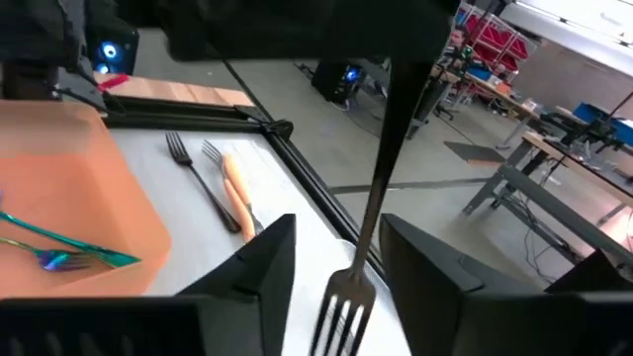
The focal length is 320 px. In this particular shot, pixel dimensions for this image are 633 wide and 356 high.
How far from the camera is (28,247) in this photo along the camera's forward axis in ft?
0.987

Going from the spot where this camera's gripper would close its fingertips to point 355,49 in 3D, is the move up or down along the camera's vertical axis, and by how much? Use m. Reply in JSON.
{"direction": "up", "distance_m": 0.056}

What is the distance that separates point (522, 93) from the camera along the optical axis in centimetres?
501.7

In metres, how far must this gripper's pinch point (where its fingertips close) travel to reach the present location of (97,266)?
0.312

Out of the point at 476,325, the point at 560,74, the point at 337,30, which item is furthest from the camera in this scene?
the point at 560,74

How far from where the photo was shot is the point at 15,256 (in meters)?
0.292

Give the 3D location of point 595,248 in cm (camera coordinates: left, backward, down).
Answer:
(-177.9, -202.1, 46.5)

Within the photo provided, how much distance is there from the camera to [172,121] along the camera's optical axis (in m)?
0.550

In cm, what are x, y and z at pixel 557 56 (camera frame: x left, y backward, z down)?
(-357.0, -469.8, -174.0)

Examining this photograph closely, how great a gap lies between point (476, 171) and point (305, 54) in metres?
4.249

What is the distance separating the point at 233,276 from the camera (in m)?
0.065

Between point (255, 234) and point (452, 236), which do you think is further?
point (452, 236)

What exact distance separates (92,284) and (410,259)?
26.3 cm

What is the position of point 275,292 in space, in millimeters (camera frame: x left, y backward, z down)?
(9, -73, 26)

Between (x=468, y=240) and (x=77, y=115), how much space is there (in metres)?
2.650

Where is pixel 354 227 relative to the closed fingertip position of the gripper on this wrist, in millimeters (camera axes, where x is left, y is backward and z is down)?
(-54, -410, 66)

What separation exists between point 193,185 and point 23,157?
0.636 feet

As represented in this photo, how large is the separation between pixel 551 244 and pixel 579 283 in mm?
658

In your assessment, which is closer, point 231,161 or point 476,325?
point 476,325

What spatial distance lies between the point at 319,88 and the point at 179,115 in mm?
3298

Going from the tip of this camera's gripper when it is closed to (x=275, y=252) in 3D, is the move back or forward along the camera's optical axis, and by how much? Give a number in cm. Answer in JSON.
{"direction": "back", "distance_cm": 3.3}

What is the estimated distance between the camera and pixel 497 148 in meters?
4.940

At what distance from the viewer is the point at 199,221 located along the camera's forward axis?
417 mm

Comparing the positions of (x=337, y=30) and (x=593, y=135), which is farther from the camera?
(x=593, y=135)

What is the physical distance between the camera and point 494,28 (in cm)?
507.3

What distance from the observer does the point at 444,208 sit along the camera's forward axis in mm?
2793

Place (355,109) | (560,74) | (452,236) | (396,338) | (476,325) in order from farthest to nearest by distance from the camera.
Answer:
1. (560,74)
2. (355,109)
3. (452,236)
4. (396,338)
5. (476,325)
